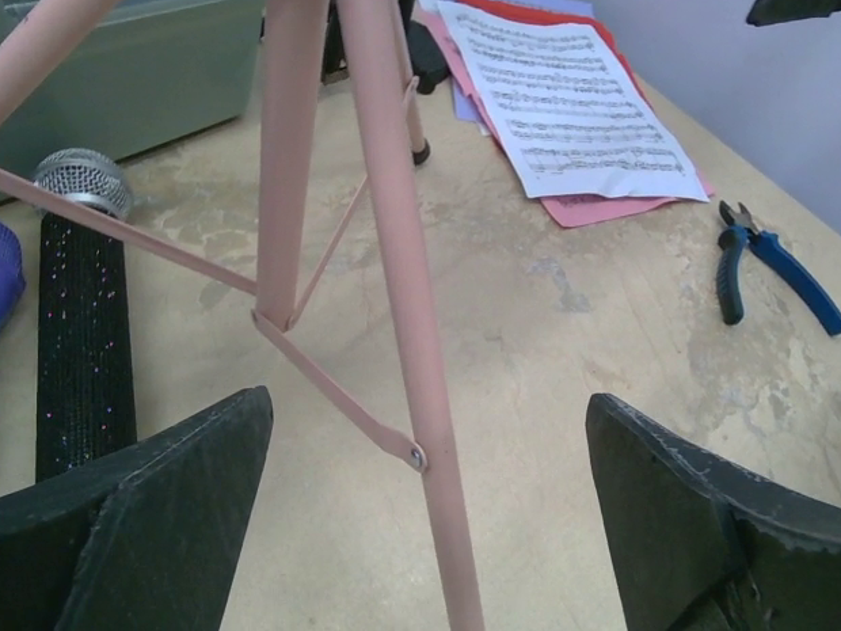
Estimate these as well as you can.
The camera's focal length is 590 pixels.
Does reaching the glittery black microphone seen at (87, 419) with the camera take a longer move than reaching the pink tripod seen at (67, 14)? yes
In the unaltered camera image, is the glittery black microphone seen at (87, 419) to the right or left of the gripper? left
If the glittery black microphone seen at (87, 419) were put where the pink tripod seen at (67, 14) is and the pink tripod seen at (67, 14) where the glittery black microphone seen at (87, 419) is, would the pink tripod seen at (67, 14) be moving toward the camera? no
If you push the glittery black microphone seen at (87, 419) sideways from its left side, as seen from the camera, does it move toward the gripper or away from the gripper? toward the gripper
From the camera's perspective, if the gripper moves sideways to knock the pink tripod seen at (67, 14) aside, is the gripper side farthest from the pink tripod seen at (67, 14) its right or left? right
Measured horizontally, which side edge of the photo is a longer distance from the pink tripod seen at (67, 14): left or right? right
